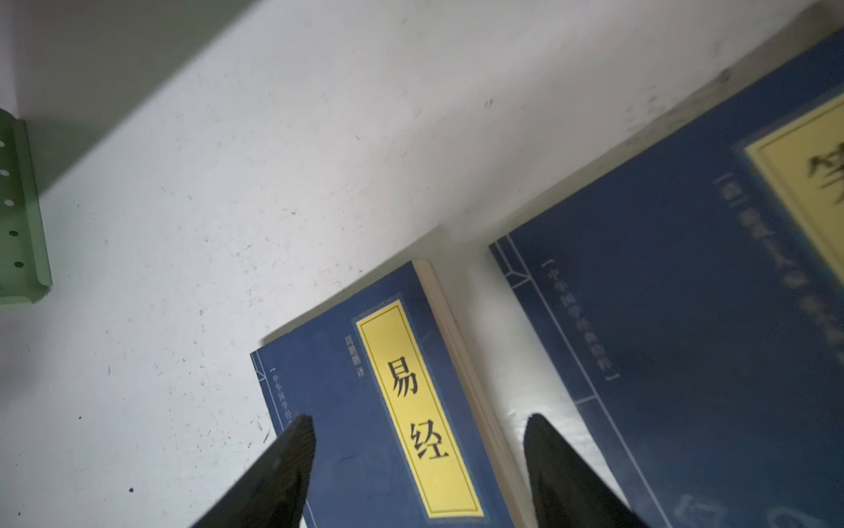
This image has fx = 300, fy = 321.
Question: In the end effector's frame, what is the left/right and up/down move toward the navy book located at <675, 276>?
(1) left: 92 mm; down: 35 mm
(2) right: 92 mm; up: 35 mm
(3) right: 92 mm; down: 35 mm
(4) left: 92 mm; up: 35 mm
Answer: (2)

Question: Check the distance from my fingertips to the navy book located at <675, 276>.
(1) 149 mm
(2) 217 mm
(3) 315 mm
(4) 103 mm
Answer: (4)

